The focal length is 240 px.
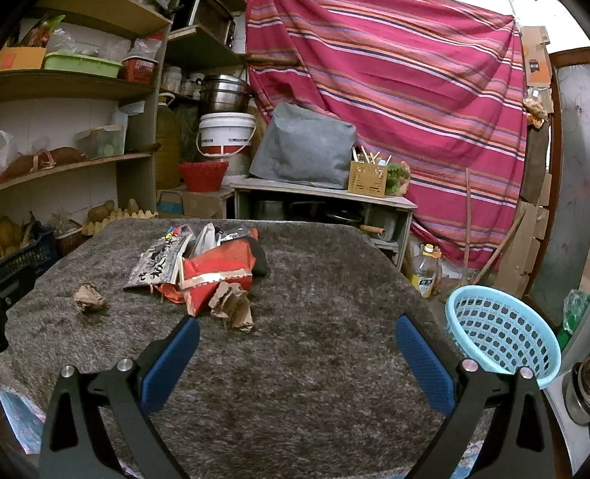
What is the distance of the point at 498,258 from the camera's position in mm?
1228

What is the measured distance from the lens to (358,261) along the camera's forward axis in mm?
448

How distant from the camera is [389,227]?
96.4cm

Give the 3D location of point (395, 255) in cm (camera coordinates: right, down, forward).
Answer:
(44.0, 6.8, 98.1)

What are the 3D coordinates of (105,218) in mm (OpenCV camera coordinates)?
(-807, -95, 772)

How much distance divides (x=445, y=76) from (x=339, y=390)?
5.003 ft

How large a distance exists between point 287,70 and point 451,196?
3.995 feet

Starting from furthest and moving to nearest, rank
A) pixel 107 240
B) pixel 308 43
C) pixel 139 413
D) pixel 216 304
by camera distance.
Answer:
pixel 308 43 > pixel 107 240 > pixel 216 304 > pixel 139 413

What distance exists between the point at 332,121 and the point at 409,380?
985 millimetres

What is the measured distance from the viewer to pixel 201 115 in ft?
3.528

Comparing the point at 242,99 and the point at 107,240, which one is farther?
the point at 242,99

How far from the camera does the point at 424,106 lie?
1046 mm

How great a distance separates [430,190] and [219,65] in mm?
1489

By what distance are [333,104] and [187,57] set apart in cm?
86.4

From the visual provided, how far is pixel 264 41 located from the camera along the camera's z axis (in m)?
1.056

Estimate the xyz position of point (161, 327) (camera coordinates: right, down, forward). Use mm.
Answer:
(-163, 105, 243)

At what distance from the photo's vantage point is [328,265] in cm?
43.0

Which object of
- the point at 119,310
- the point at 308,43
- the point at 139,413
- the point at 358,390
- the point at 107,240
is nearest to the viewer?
the point at 139,413

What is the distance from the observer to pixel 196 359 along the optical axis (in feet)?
0.678

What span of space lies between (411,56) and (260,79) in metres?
0.883

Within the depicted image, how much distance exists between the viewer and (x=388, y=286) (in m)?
0.362

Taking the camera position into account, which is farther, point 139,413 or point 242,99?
point 242,99

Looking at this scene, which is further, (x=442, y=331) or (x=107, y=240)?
(x=107, y=240)
